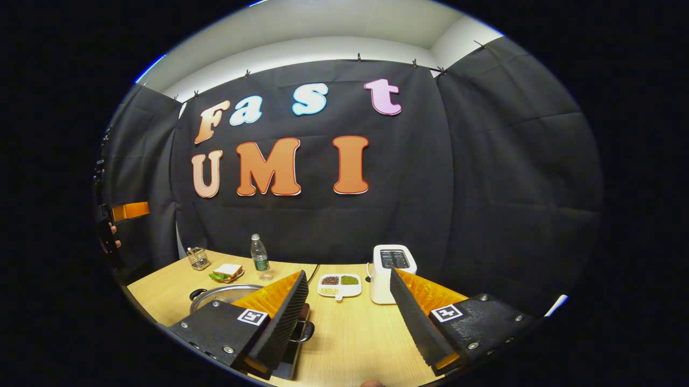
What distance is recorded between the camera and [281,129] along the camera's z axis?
2.430 ft

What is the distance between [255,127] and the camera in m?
0.734

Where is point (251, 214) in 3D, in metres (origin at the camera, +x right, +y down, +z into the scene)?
(-0.478, 0.099, 0.781)

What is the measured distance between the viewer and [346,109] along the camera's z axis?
0.731 m

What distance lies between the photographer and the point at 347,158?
2.484ft

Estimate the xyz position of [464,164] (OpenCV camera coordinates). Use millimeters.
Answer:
(571, -177, 665)

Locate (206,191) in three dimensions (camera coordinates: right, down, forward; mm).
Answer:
(-813, -37, 759)

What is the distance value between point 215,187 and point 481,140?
1.389 meters

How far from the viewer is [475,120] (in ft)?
1.851

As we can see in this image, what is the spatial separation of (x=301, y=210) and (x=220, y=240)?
23.02 inches

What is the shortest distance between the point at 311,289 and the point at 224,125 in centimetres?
104.5

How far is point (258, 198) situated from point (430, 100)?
1.094 m

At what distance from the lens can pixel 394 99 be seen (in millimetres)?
723

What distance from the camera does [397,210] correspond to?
77.8 cm

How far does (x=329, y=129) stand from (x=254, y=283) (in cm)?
83.4

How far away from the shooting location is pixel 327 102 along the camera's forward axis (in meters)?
0.727

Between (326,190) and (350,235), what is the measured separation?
0.267 metres

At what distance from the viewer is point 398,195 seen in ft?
2.531
